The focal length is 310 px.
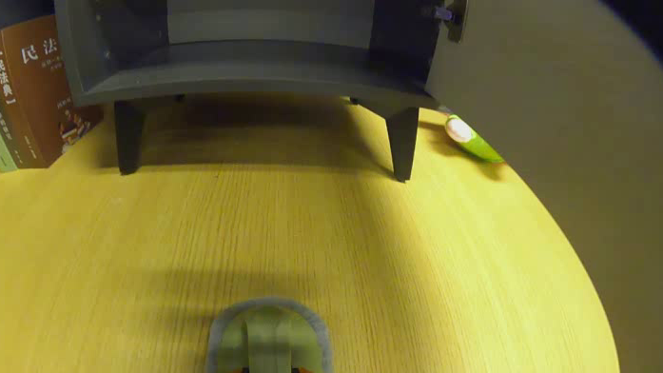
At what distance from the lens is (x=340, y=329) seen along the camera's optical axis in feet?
0.41

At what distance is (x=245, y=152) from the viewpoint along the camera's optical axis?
219mm

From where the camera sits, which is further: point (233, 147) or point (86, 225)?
point (233, 147)

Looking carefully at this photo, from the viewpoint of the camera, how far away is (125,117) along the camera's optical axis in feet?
0.53

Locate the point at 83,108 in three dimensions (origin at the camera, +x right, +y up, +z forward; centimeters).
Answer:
(-20.5, 9.3, 20.3)

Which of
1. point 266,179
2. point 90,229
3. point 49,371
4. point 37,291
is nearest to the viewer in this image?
point 49,371

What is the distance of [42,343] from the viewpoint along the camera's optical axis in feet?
0.25

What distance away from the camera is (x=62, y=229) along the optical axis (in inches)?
5.15

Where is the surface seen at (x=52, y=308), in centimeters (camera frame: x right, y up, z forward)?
(-13.0, -5.9, 9.2)

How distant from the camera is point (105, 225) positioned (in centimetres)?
14.1

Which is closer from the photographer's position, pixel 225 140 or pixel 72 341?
pixel 72 341

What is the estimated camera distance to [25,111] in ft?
0.44

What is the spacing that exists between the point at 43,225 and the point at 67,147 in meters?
0.10

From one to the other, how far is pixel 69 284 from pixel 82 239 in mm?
34

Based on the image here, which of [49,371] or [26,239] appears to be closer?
[49,371]

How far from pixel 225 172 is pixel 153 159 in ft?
0.19

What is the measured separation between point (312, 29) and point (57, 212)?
0.28 metres

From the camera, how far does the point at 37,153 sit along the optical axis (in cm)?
16.0

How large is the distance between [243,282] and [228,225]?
0.134 feet

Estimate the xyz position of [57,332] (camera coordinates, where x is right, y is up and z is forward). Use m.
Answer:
(-0.121, -0.069, 0.084)

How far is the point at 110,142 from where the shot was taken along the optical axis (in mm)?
208

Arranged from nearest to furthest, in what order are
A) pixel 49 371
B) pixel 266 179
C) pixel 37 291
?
pixel 49 371 < pixel 37 291 < pixel 266 179

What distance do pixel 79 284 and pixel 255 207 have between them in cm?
10.8
